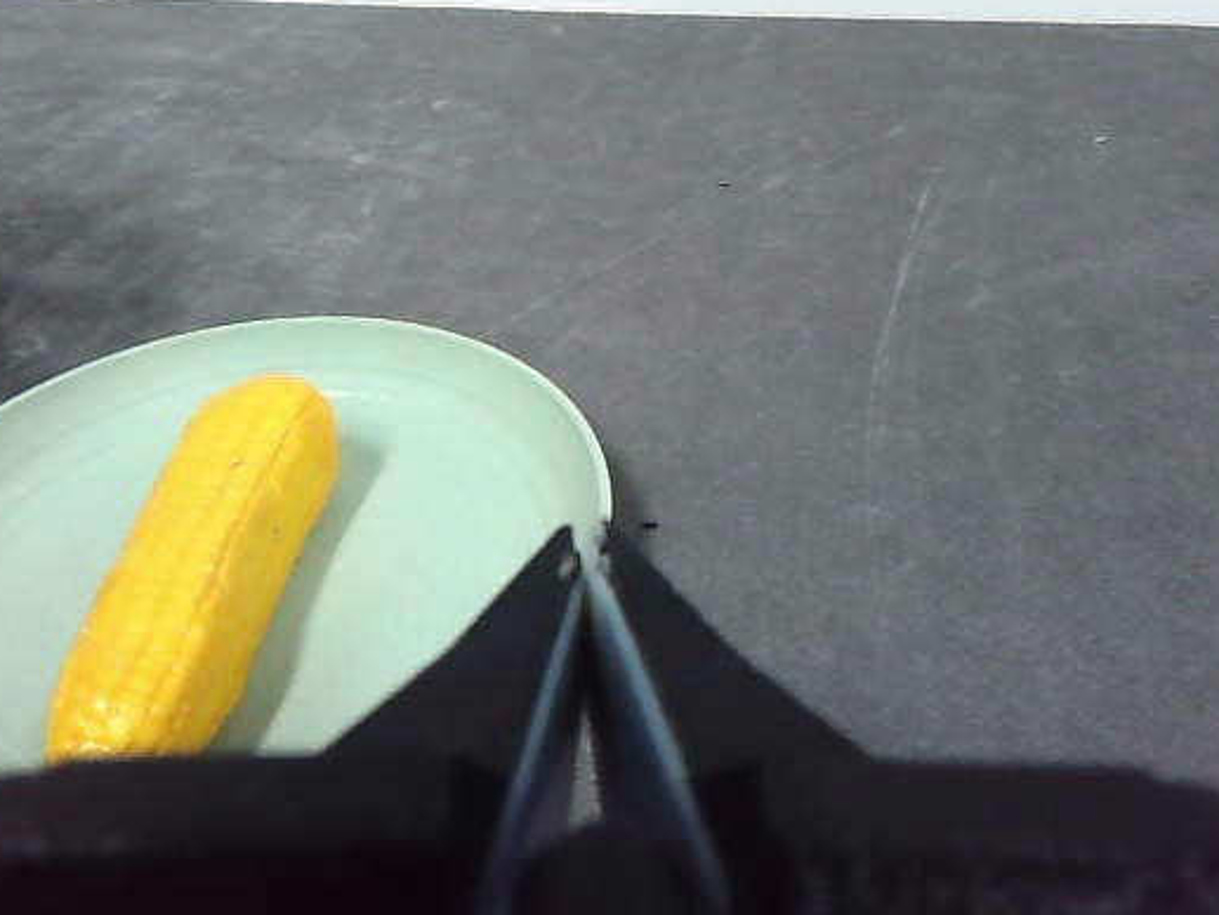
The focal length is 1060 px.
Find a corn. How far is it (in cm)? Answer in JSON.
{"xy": [203, 564], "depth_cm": 25.1}
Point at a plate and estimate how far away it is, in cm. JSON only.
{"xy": [486, 468], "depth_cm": 32.8}
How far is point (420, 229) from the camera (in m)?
0.483
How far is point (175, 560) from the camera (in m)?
0.251
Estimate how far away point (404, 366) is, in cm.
35.8
